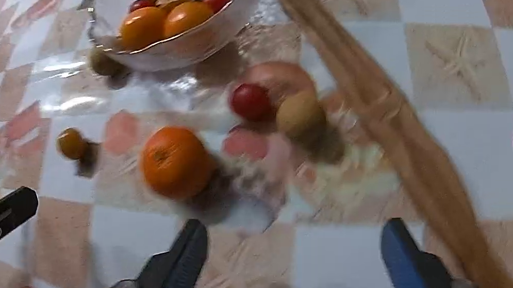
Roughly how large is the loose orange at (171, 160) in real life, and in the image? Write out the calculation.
Real size ~ 3.9 cm
Edges: (152, 133), (198, 196)
Size in the image = sqrt((198 - 152)**2 + (196 - 133)**2) = 78 px
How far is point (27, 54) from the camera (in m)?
0.24
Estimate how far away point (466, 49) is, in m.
0.17
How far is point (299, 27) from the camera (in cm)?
19.4
